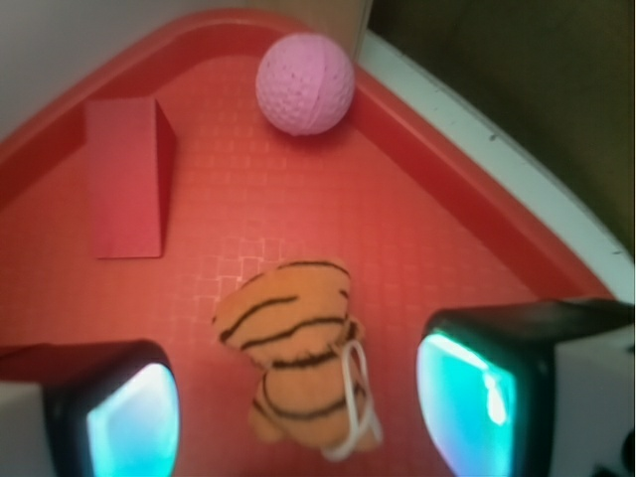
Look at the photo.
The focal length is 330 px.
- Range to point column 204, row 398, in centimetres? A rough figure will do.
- 12 centimetres.
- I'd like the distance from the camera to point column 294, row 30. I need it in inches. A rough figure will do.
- 6 inches.
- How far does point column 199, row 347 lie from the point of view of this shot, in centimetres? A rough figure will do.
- 13 centimetres.
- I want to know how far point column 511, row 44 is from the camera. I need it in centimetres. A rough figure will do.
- 14 centimetres.
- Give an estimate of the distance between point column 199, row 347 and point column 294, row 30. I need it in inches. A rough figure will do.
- 6 inches.
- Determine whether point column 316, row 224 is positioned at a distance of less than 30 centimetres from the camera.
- Yes.
